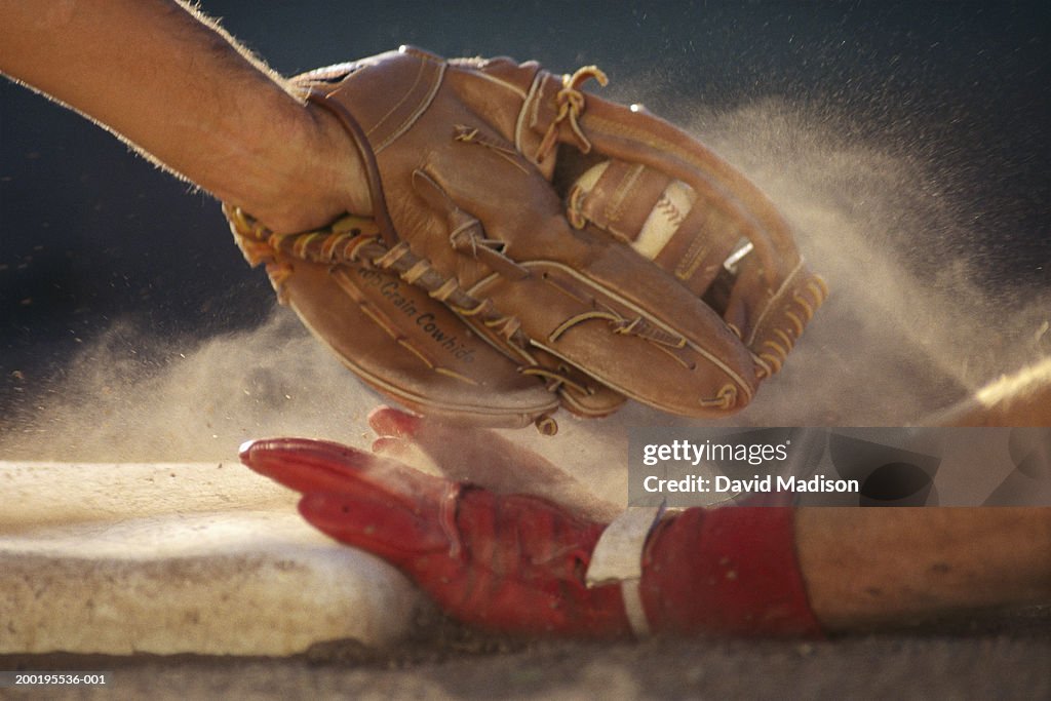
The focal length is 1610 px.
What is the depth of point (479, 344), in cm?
77.1
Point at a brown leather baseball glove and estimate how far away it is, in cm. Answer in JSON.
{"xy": [537, 249], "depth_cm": 75.9}
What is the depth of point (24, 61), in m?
0.68
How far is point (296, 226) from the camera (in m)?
0.75
